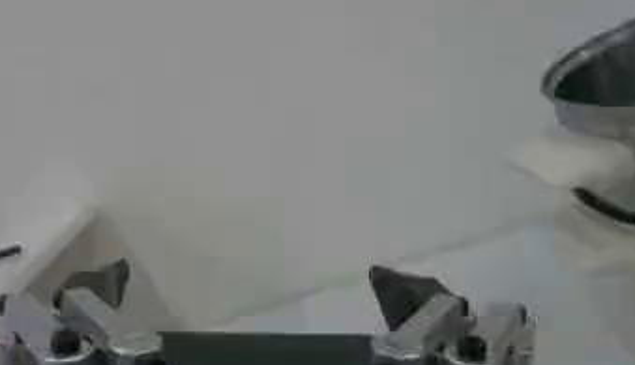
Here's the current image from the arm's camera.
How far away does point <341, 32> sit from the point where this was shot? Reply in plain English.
I'd estimate 0.722 m.
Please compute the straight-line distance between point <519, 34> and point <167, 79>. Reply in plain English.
About 0.411 m, straight-line.
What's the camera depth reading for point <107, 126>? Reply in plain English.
0.757 m or so.
